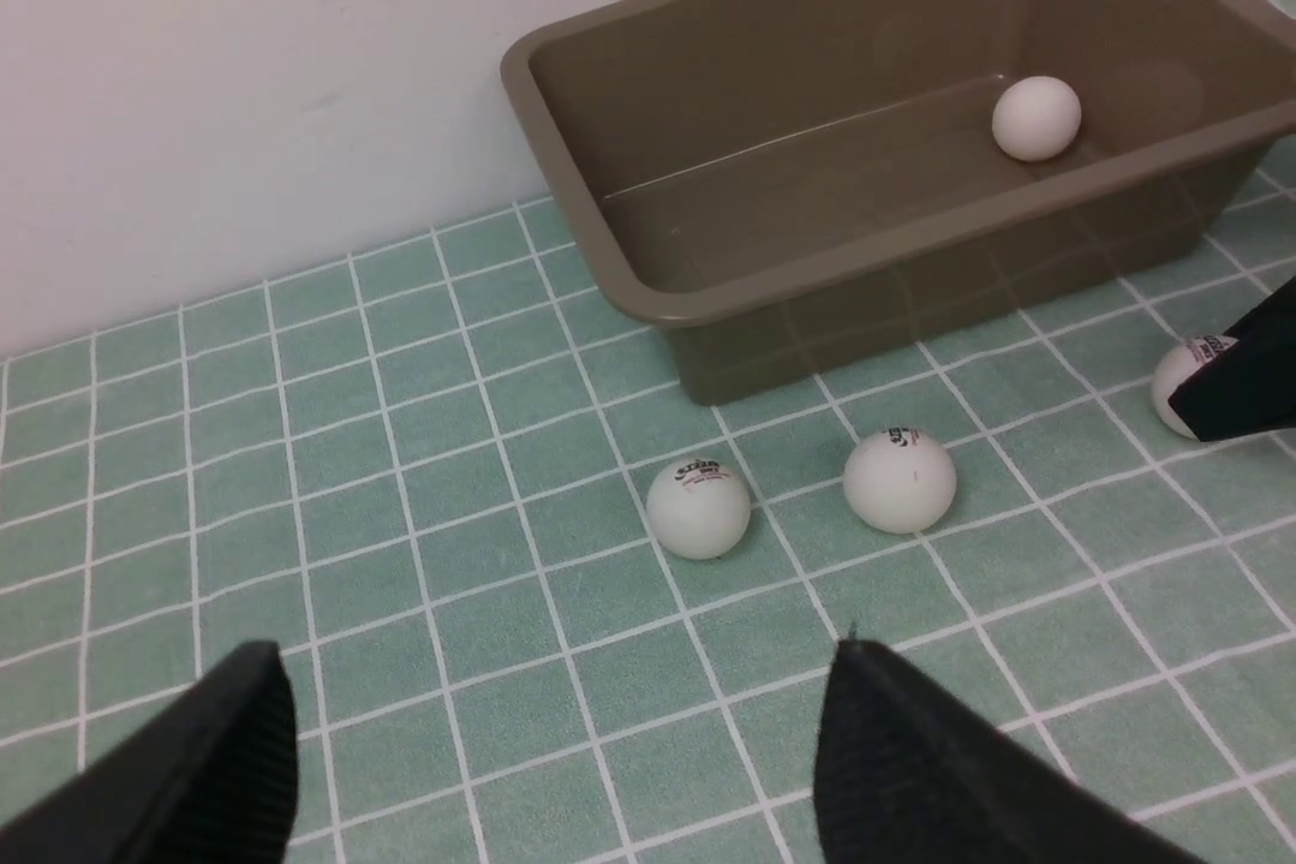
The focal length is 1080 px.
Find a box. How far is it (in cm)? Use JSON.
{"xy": [807, 218], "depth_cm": 55.0}
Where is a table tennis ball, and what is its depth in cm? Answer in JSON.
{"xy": [897, 476], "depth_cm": 39.9}
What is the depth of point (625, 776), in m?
0.380
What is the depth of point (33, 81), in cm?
49.9
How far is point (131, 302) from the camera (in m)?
0.598
